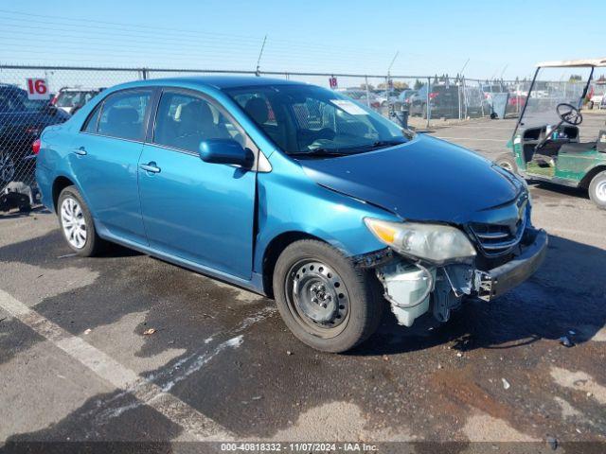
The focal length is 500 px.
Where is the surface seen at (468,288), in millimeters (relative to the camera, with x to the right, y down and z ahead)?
(948, 350, 2891)

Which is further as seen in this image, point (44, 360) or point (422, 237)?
point (44, 360)

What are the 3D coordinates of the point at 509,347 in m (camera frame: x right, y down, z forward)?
(1.38, 0.80, 3.35)

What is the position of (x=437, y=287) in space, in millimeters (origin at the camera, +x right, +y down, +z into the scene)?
(793, 353, 2961)

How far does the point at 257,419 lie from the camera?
2.71 m

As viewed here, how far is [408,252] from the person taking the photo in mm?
2824

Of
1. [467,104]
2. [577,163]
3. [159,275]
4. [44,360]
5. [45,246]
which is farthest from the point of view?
[467,104]

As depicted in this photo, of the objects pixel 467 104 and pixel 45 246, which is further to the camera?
pixel 467 104

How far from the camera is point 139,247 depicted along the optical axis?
4445mm

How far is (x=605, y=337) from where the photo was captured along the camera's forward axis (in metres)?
3.46

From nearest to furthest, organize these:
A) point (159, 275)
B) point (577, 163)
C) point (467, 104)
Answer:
point (159, 275) < point (577, 163) < point (467, 104)

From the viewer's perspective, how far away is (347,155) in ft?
11.4

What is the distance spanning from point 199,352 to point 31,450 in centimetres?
112

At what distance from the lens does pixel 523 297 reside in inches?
161

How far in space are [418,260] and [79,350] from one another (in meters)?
2.36

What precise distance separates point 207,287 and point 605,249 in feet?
13.2

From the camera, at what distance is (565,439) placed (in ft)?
8.27

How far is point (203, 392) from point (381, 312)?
116cm

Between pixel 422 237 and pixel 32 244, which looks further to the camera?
pixel 32 244

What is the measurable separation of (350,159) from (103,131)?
248 centimetres

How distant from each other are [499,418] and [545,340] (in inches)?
39.1

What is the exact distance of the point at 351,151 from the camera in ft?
11.8

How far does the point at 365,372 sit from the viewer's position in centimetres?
310
